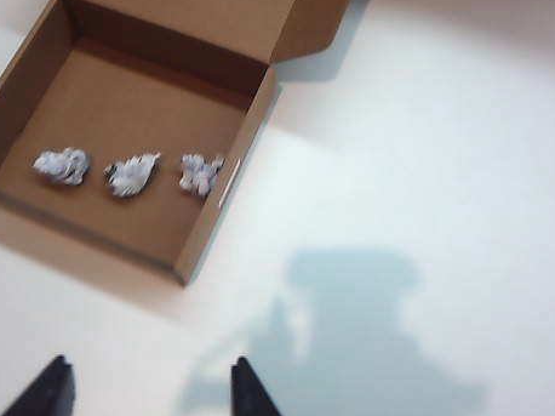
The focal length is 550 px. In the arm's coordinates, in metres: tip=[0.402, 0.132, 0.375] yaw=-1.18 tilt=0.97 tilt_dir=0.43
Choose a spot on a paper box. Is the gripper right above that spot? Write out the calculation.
Paper box: at (212, 206)
Going straight down, the gripper lands at: (223, 402)
Offset right in the picture ≈ -0.006 m
Offset up in the picture ≈ 0.128 m
Picture right, in the arm's axes = (cos(yaw), sin(yaw)) = (cos(-1.18), sin(-1.18)) = (0.381, -0.925)
Picture up, in the arm's axes = (-sin(yaw), cos(yaw)) = (0.925, 0.381)
Move = offset right × picture right + offset up × picture up = -0.006 × (0.381, -0.925) + 0.128 × (0.925, 0.381) = (0.116, 0.054) m
Goal = tip + move = (0.402, 0.132) + (0.116, 0.054) = (0.518, 0.186) m
Length of the move = √(0.116² + 0.054²) = 0.128 m
Lined up (within 0.02 m)? 0.128 ≥ 0.02, so no
